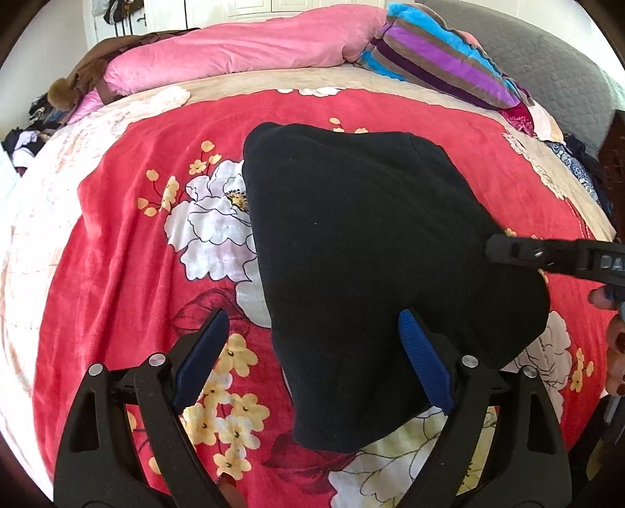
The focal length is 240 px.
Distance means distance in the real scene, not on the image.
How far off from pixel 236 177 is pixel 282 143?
3.26 inches

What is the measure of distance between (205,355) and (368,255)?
96mm

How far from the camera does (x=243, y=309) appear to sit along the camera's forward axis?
160 mm

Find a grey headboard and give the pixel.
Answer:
[547,67]

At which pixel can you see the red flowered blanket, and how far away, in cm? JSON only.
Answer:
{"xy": [117, 254], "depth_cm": 16.6}

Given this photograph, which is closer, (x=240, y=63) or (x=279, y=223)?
(x=279, y=223)

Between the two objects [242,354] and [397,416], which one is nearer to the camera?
[397,416]

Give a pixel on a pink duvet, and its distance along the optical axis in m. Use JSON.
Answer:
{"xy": [242, 47], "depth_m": 0.460}

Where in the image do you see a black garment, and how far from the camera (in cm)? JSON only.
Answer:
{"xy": [352, 250], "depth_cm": 13.2}

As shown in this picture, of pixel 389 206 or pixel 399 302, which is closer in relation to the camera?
pixel 399 302

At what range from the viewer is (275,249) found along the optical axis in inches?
5.45

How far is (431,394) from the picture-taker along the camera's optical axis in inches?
2.66

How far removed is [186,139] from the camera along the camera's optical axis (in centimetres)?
26.1

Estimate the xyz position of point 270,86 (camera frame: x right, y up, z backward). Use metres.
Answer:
(-0.092, 0.359, -0.438)

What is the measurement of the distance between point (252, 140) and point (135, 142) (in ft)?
0.68

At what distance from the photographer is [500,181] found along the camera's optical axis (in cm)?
27.0

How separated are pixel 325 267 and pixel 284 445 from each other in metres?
0.11

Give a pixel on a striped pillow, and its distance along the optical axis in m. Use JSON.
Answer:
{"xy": [441, 67], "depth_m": 0.454}

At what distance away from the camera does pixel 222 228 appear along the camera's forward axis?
200 mm

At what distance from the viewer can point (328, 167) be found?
0.524 ft

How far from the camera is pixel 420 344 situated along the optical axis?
3.40 inches

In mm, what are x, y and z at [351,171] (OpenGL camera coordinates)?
(27, 54, -159)
